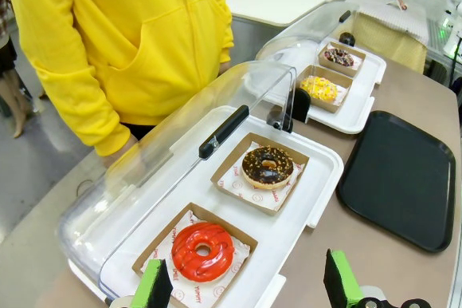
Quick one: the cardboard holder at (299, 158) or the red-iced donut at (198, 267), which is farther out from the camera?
The cardboard holder.

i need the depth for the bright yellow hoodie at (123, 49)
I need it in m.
Roughly 0.475m.

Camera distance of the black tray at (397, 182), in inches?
Roughly 20.8in.

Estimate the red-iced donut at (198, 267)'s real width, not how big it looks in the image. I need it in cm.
Roughly 8.9cm.

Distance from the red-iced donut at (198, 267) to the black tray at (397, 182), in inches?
Roughly 17.1in.

